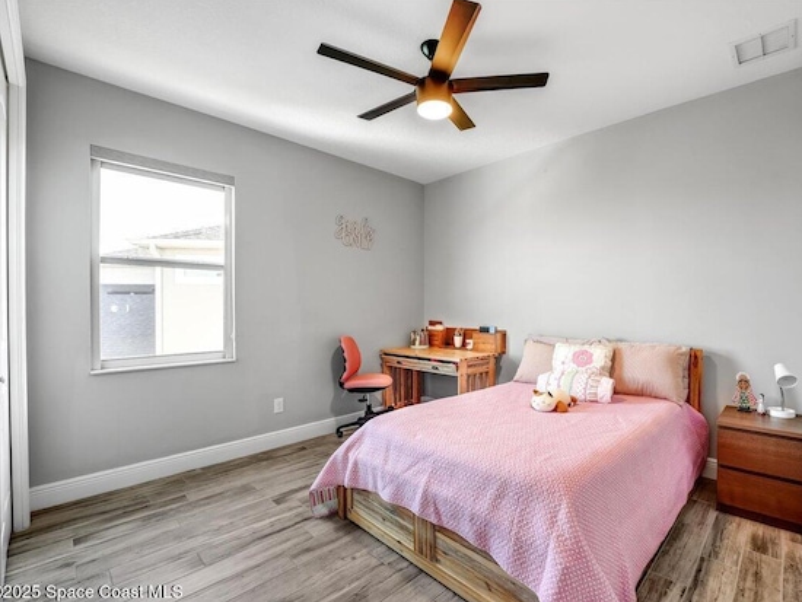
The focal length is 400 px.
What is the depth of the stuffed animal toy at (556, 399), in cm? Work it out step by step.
Edges: (530, 400), (577, 402)
Real span: about 29.2 cm
Span in pixels = sqrt((577 - 530)^2 + (402 - 400)^2) = 47 px
Distance from the camera = focal length * real span / span in pixels = 400 * 29.2 / 47 = 248.5 cm
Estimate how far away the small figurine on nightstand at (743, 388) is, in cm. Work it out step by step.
Edges: (744, 372), (744, 410)
Real span: about 24.6 cm
Span in pixels = 410 - 372 = 38 px
Distance from the camera = focal length * real span / span in pixels = 400 * 24.6 / 38 = 258.9 cm
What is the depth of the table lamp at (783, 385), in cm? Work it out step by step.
Edges: (782, 363), (780, 418)
Real span: about 33.3 cm
Span in pixels = sqrt((782 - 780)^2 + (418 - 363)^2) = 55 px
Distance from the camera = focal length * real span / span in pixels = 400 * 33.3 / 55 = 242.2 cm
